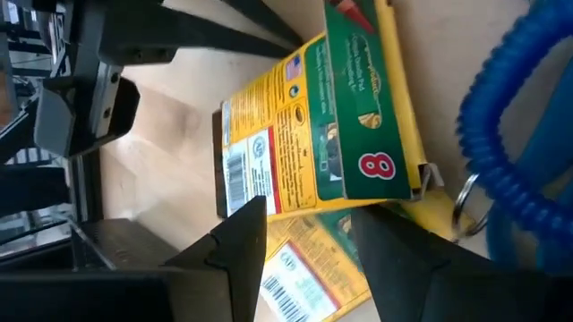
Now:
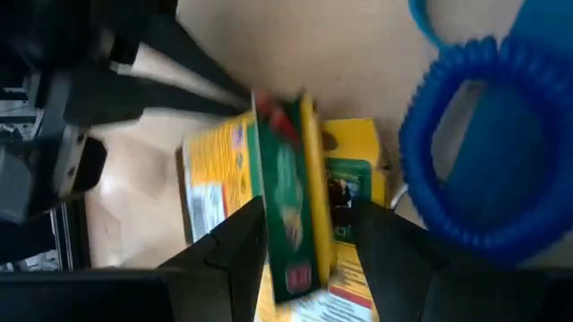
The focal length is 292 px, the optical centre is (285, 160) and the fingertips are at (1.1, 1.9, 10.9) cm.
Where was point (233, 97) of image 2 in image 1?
[278, 39]
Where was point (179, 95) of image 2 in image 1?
[216, 33]
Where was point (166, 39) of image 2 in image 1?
out of view
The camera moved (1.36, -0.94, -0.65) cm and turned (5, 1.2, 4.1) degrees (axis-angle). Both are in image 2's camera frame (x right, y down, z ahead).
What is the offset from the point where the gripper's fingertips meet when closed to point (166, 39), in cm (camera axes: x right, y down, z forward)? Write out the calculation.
Match in image 1: out of view, so can't triangulate
Depth by eye ≈ 12.9 cm
Right of the camera = (x - centre x) * depth / focal length = (166 - 285) * 12.9 / 292 = -5.3 cm
Down from the camera = (y - centre y) * depth / focal length = (39 - 160) * 12.9 / 292 = -5.3 cm
Offset = (right, down, depth) - fingertips = (-5.3, -5.3, 12.9) - (1.1, 1.9, 10.9) = (-6.4, -7.2, 2.0) cm
Would closing now pinch that exact spot? no
